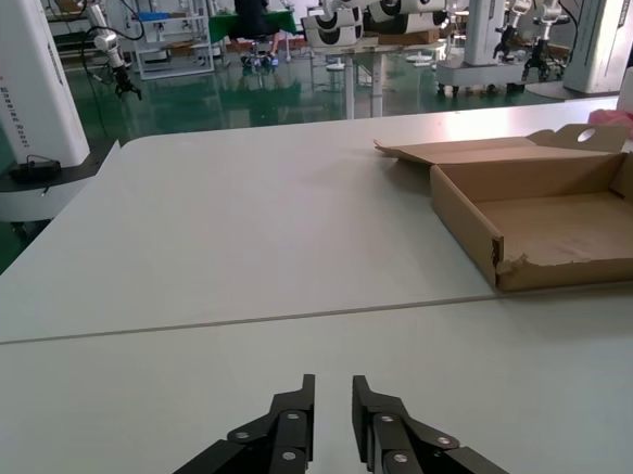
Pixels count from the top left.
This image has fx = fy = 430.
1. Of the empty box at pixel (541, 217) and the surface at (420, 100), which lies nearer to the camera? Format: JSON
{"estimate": "empty box at pixel (541, 217)"}
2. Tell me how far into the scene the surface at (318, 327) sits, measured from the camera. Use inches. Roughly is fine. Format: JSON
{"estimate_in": 13}
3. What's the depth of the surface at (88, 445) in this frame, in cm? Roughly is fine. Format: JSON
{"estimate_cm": 26}
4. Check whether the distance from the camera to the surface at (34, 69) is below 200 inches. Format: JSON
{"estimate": true}
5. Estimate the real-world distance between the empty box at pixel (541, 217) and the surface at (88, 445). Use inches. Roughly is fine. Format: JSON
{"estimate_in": 18}
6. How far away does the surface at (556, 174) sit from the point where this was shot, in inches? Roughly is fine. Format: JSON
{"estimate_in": 20}
